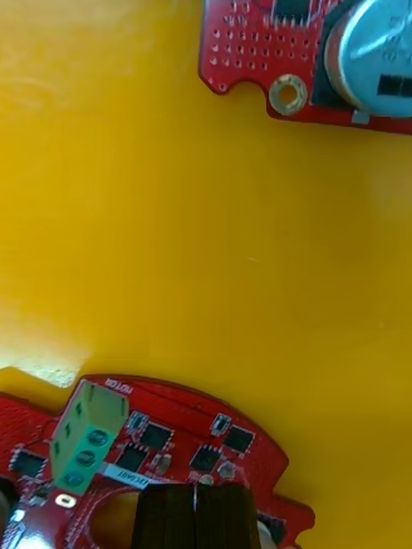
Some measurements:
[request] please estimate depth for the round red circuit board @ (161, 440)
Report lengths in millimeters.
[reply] Looks like 111 mm.
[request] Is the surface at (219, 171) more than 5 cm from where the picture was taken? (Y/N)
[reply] Y
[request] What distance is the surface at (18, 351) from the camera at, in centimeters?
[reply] Around 10.4 cm.
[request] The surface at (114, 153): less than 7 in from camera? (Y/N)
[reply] Y
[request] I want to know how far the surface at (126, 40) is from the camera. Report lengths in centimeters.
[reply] The surface at (126, 40) sits about 8.1 cm away.
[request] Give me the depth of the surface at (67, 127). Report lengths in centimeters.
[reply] The surface at (67, 127) sits about 8.6 cm away.
